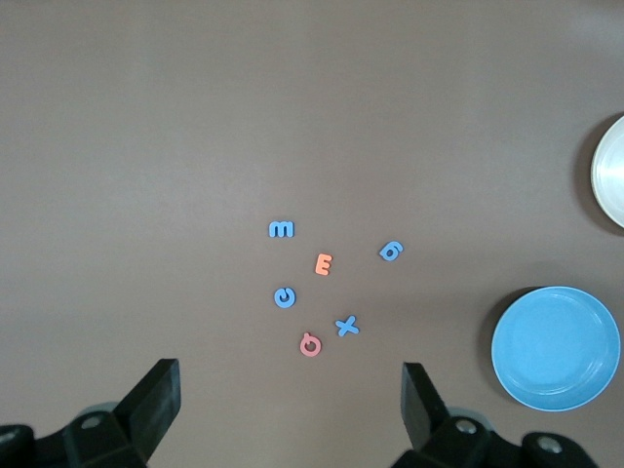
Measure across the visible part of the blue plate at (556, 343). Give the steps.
True size ≈ 19.5 cm
Opposite edges: (555, 287), (555, 410)
Size in pixels = 410 - 287 = 123 px
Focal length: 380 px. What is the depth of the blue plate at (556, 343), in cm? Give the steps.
Distance = focal length * true size / size in pixels = 380 * 19.5 / 123 = 60.2 cm
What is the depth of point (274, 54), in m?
0.586
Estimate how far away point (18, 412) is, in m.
0.623
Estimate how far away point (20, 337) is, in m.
0.616
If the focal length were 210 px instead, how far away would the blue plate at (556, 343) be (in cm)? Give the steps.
Distance = focal length * true size / size in pixels = 210 * 19.5 / 123 = 33.3 cm
